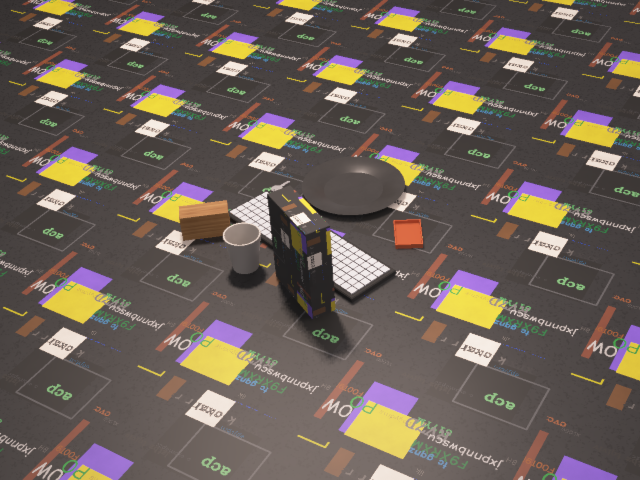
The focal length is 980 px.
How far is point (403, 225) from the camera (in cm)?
221.2
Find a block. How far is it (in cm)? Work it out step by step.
Location: (204, 220)
Edges: (180, 223), (228, 217)
Span in pixels = √((228 − 180)² + (223 − 217)²) = 48 px
Actual span ≈ 10.7 cm
Distance = focal length × actual span / span in pixels = 980 × 10.7 / 48 = 218.5 cm
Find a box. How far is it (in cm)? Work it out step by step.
Location: (302, 251)
Edges: (296, 192), (310, 316)
Span in pixels = √((310 − 296)² + (316 − 192)²) = 125 px
Actual span ≈ 25.5 cm
Distance = focal length × actual span / span in pixels = 980 × 25.5 / 125 = 199.9 cm
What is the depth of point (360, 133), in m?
2.54
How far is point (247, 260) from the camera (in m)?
2.08
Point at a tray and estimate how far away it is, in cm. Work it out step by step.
Location: (408, 234)
Edges: (394, 234), (421, 233)
Span in pixels = √((421 − 394)² + (234 − 233)²) = 27 px
Actual span ≈ 6.0 cm
Distance = focal length × actual span / span in pixels = 980 × 6.0 / 27 = 217.8 cm
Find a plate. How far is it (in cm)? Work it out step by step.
Location: (353, 185)
Edges: (302, 185), (404, 185)
Span in pixels = 404 − 302 = 102 px
Actual span ≈ 24.4 cm
Distance = focal length × actual span / span in pixels = 980 × 24.4 / 102 = 234.4 cm
